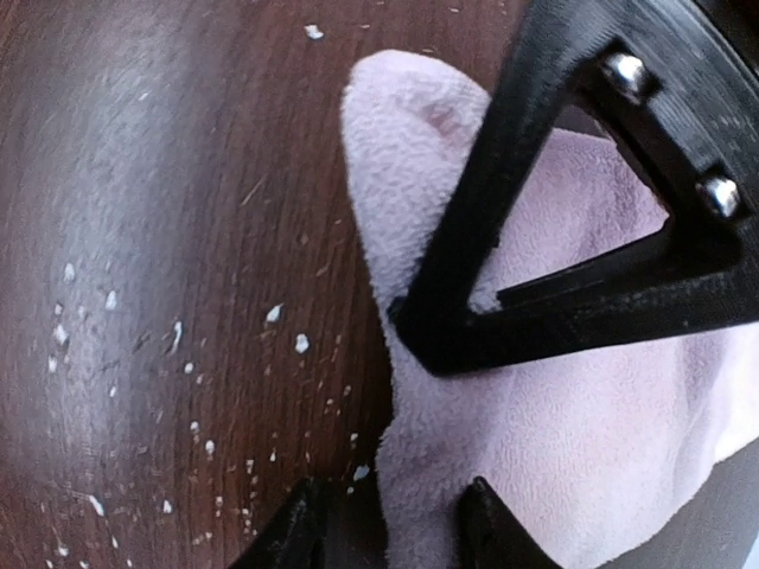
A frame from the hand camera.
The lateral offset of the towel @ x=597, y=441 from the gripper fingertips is 6.6 centimeters to the right.
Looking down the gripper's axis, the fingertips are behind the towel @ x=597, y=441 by 1.8 centimeters.
